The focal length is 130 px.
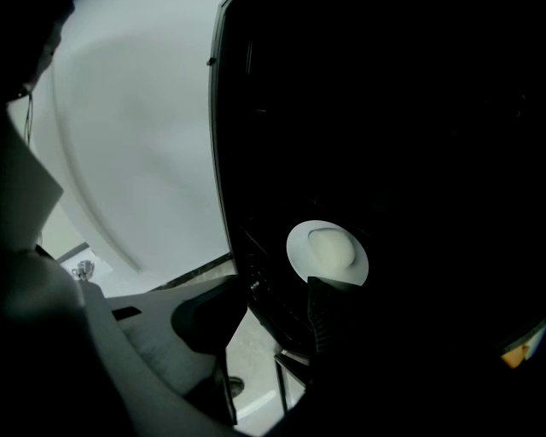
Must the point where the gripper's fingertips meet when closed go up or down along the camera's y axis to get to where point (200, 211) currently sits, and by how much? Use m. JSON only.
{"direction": "up", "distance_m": 0.077}

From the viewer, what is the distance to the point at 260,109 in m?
0.163

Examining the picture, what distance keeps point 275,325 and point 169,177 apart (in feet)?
2.543

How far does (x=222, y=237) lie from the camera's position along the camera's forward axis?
70.1cm

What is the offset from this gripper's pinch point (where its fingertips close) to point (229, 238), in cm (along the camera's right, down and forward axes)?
(-9.6, -0.2, 17.9)

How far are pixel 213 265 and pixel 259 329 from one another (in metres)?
0.478

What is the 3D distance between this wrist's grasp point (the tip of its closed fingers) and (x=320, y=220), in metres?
0.246

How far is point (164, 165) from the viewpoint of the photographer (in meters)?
0.345

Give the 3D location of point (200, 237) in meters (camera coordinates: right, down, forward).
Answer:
(-0.380, 0.108, 0.599)

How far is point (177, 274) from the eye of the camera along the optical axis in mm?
604

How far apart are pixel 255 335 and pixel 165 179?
2.641 ft

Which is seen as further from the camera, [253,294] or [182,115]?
[253,294]

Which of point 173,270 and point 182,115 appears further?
point 173,270

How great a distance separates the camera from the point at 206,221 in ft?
1.896

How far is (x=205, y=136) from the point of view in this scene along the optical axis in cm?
38.9

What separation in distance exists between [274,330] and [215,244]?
0.549 m

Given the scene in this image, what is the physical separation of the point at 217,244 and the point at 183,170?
0.453 metres

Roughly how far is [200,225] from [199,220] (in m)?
0.031

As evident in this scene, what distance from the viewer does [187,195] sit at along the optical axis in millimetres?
455

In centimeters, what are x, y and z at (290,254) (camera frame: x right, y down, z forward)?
(2.7, 6.6, 21.7)

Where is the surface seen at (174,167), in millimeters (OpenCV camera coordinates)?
(-354, -172, 373)

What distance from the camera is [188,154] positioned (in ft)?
1.260

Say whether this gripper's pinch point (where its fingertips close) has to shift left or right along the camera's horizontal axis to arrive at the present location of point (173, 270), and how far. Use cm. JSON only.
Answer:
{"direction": "left", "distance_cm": 55.4}

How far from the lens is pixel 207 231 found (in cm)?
61.1
